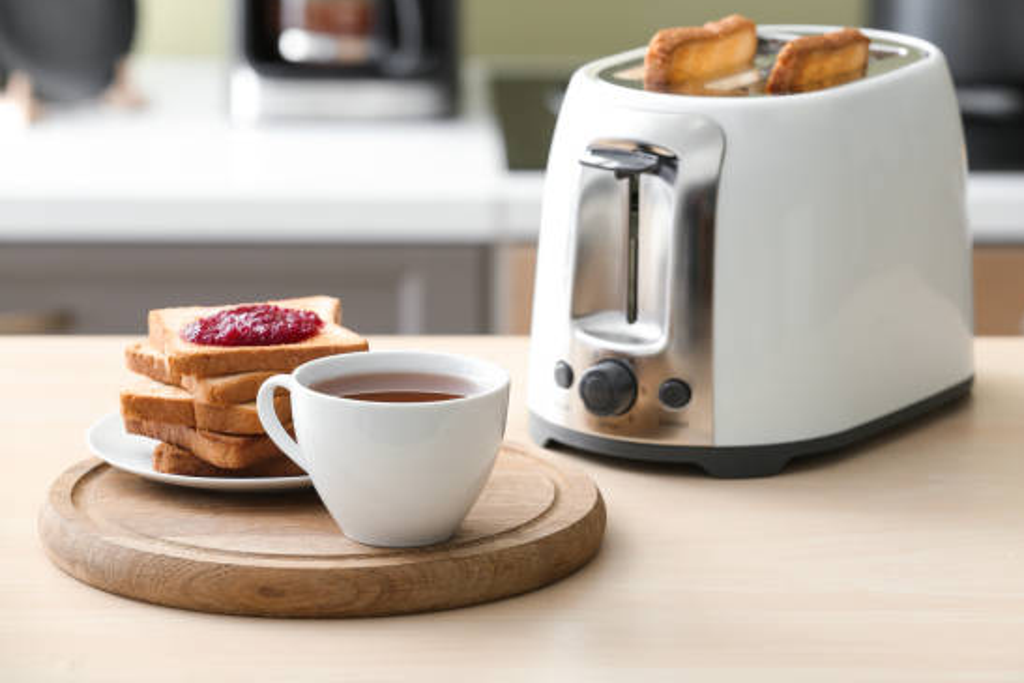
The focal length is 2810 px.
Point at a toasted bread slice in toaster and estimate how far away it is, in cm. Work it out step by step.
Position in the image: (699, 53)
Opposite edges: (644, 68), (755, 36)
Apparent size = sqrt((755 - 644)^2 + (68 - 36)^2) = 116 px
Real size: about 5.9 cm
Depth = focal length * real size / apparent size = 2810 * 5.9 / 116 = 142.9 cm
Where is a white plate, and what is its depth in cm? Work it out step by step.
Position in the image: (141, 461)
Opposite edges: (88, 438), (309, 485)
Apparent size = sqrt((309 - 88)^2 + (485 - 438)^2) = 226 px
Real size: about 10.9 cm
Depth = focal length * real size / apparent size = 2810 * 10.9 / 226 = 135.5 cm
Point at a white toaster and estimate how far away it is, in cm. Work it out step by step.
Position in the image: (753, 262)
Opposite edges: (532, 363), (963, 165)
Apparent size = sqrt((963 - 532)^2 + (363 - 165)^2) = 474 px
Real size: about 23.4 cm
Depth = focal length * real size / apparent size = 2810 * 23.4 / 474 = 138.7 cm
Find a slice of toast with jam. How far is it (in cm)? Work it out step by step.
Position in the image: (244, 335)
Opposite edges: (148, 341), (360, 335)
Apparent size = sqrt((360 - 148)^2 + (341 - 335)^2) = 212 px
Real size: about 10.1 cm
Depth = focal length * real size / apparent size = 2810 * 10.1 / 212 = 133.9 cm
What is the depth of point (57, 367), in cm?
156.3
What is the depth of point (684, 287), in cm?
136.8
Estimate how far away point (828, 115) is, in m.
1.380
